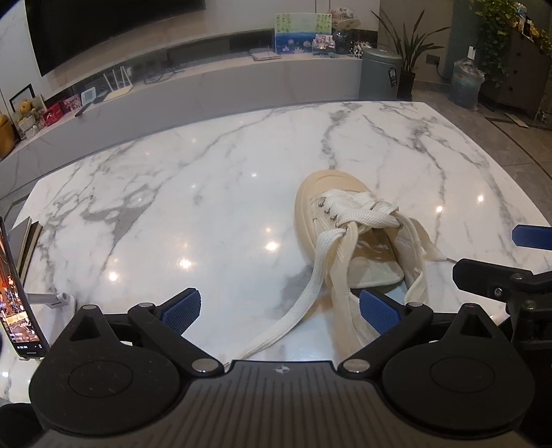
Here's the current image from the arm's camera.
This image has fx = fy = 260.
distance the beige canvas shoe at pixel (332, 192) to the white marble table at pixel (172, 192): 26.0 centimeters
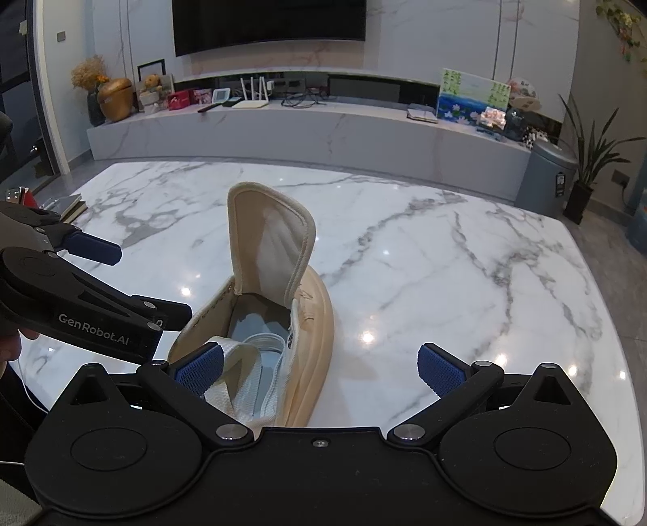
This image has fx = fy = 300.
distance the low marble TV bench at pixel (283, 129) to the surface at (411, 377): 150.7 centimeters
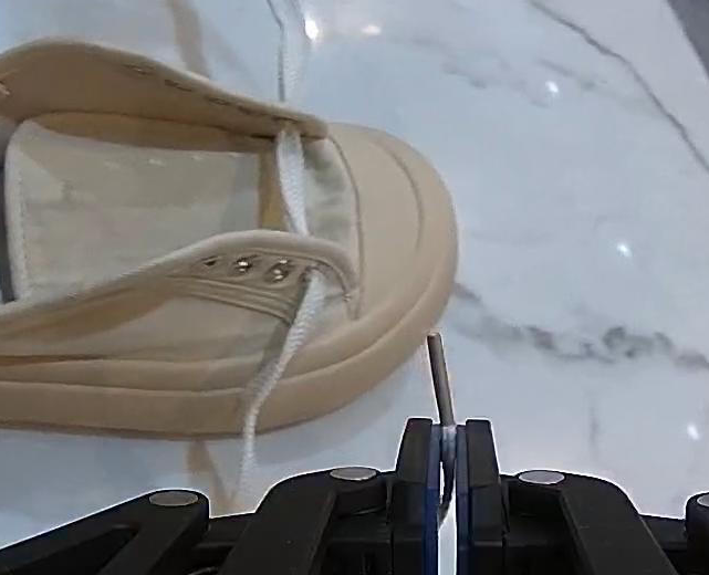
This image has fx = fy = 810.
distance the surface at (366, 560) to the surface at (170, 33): 30.4 centimeters
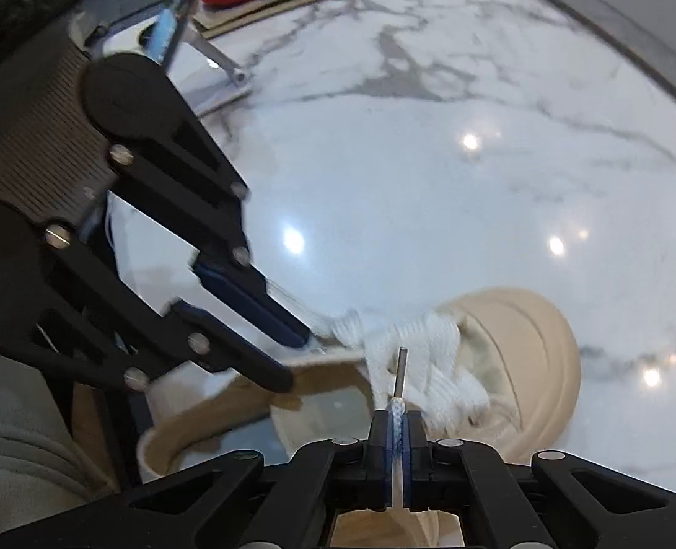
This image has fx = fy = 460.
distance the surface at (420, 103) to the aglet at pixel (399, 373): 30.5 centimeters
